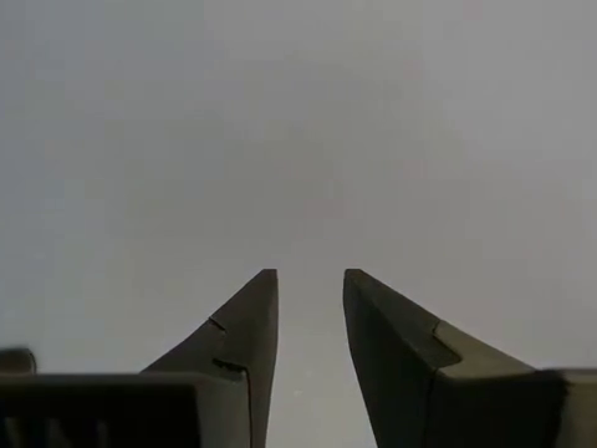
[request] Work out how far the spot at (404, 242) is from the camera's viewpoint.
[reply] About 0.182m.
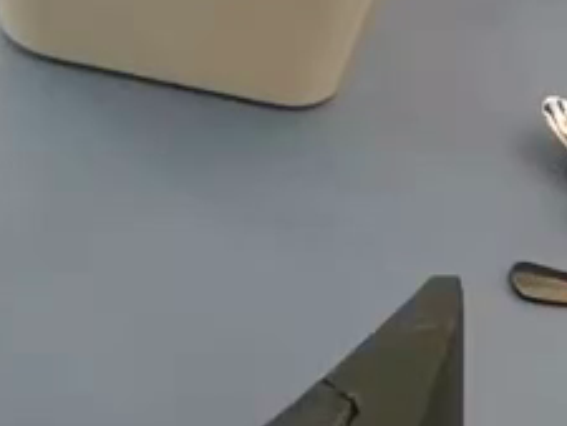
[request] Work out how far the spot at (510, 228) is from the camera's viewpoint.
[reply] About 0.291m.
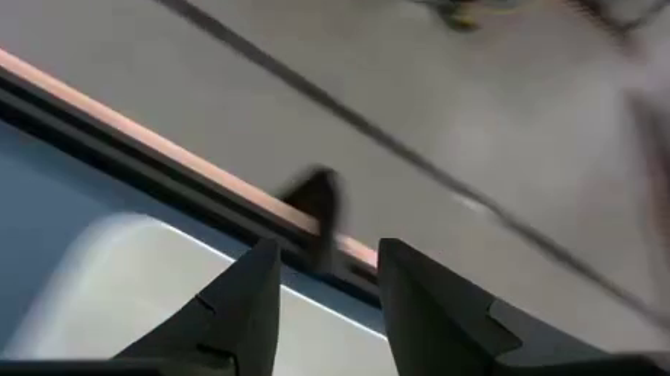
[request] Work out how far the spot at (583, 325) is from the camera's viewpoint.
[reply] About 1.934m.
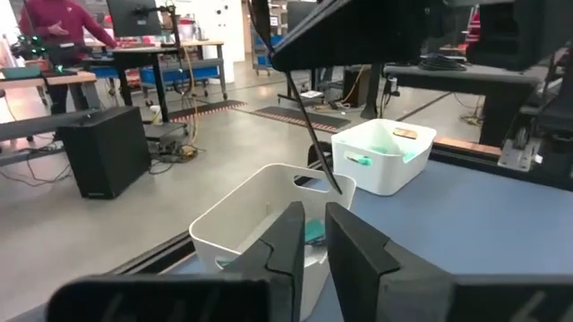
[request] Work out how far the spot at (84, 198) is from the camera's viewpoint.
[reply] About 2.085m.
